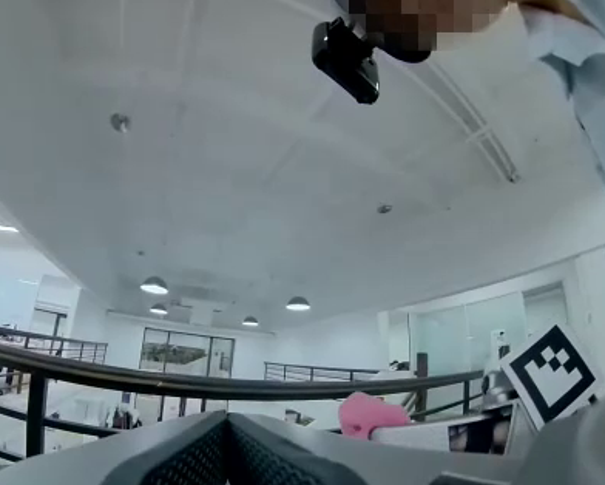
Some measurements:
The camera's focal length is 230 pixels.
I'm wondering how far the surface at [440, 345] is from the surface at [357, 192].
Looks like 4.25 m.
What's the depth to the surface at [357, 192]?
Around 3.79 m.
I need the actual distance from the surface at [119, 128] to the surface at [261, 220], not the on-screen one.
Estimated: 2.83 m.
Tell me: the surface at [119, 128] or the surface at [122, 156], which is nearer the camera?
The surface at [119, 128] is closer.
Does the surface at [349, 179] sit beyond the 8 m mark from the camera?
No.
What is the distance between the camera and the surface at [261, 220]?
The depth is 4.23 m.
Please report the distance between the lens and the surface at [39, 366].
0.35 m, roughly.
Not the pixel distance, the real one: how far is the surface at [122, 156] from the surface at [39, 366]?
The distance is about 3.22 m.
